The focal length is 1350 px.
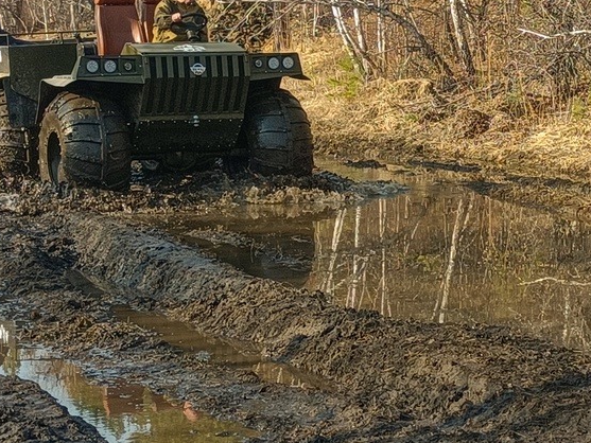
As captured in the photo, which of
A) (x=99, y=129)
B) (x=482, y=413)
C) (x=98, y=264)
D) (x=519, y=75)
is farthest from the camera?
(x=519, y=75)

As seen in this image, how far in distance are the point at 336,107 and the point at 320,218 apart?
9.92 meters

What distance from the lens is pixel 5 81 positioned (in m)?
13.9

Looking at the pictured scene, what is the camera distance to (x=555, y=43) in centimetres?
1697

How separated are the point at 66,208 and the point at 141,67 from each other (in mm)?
1443

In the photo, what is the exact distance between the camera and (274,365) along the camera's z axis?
23.5 ft

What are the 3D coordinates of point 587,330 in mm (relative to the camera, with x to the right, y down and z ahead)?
(1664, 621, 7640)

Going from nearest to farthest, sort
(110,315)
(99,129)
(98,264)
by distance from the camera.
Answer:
(110,315) → (98,264) → (99,129)

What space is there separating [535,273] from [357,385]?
3.10 meters

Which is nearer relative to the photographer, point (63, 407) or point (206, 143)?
point (63, 407)

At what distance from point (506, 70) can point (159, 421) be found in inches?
513

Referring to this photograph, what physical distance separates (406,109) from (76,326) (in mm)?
11837

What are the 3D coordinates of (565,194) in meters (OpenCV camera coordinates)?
(2.56, -0.26, 12.71)

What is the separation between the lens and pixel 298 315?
7776 mm

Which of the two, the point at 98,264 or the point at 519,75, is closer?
the point at 98,264

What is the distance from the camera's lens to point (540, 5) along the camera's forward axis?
17.1 m

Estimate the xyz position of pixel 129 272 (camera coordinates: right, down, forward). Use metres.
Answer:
(-1.16, 0.36, 9.55)

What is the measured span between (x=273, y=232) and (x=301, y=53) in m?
18.8

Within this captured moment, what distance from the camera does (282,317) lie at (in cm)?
781

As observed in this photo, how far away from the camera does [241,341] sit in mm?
7705

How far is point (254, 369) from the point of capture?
7.10m

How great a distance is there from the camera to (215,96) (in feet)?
40.2

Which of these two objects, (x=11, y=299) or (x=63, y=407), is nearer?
(x=63, y=407)
